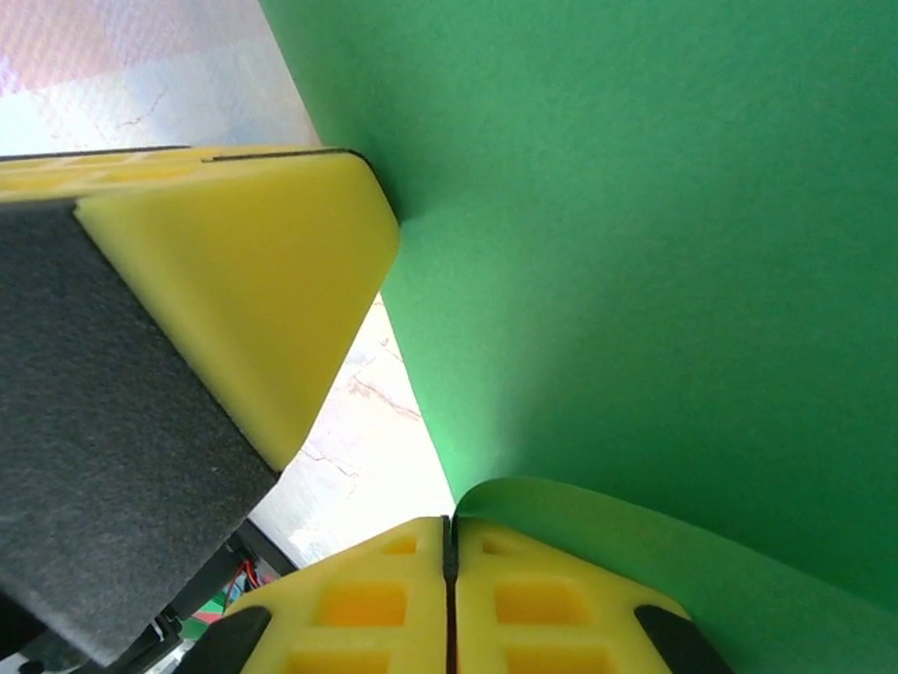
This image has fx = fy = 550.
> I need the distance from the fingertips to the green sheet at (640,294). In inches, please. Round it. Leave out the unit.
2
